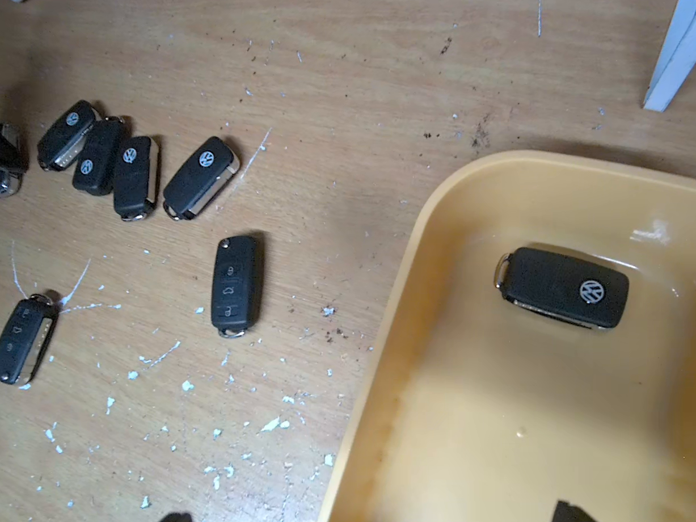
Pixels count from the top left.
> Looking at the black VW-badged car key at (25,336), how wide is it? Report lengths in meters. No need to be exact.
0.04 metres.
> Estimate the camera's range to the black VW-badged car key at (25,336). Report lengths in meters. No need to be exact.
0.31 metres.
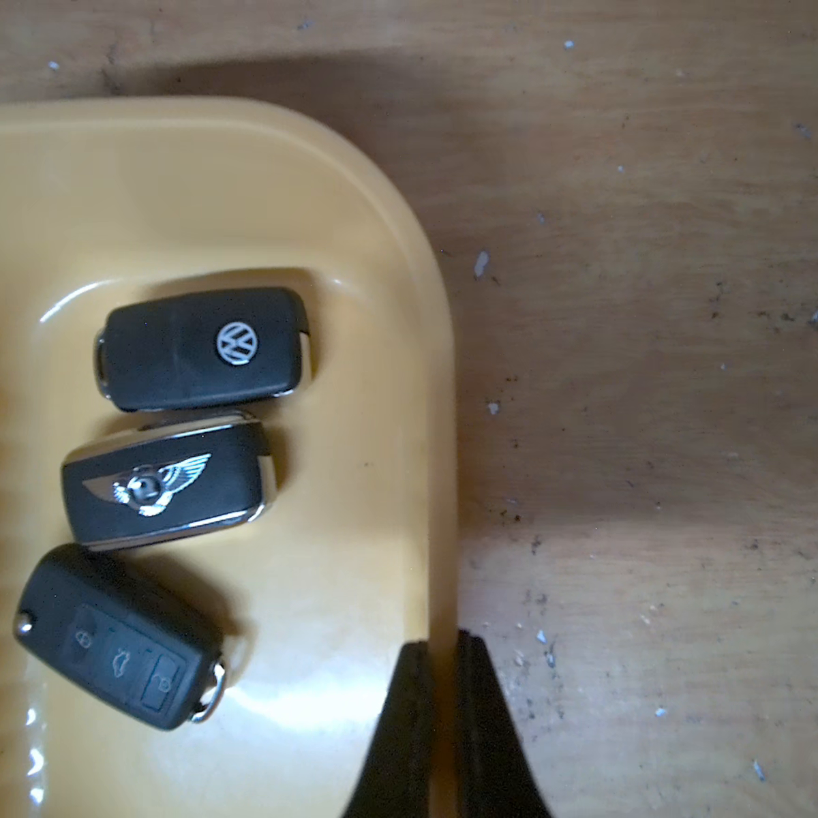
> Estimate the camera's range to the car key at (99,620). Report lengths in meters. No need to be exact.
0.14 metres.
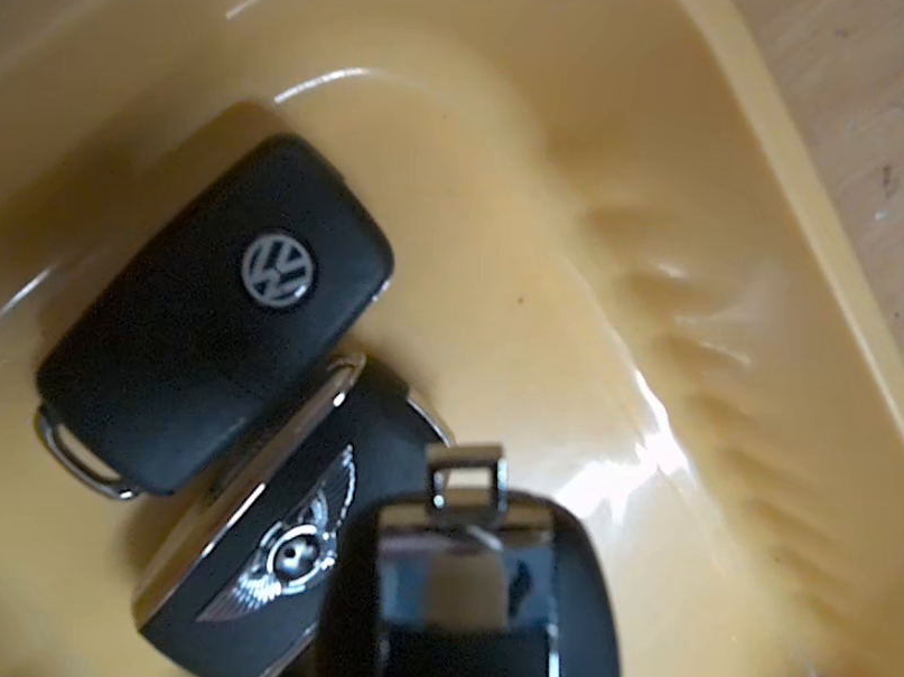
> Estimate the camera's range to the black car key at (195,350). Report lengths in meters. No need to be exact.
0.13 metres.
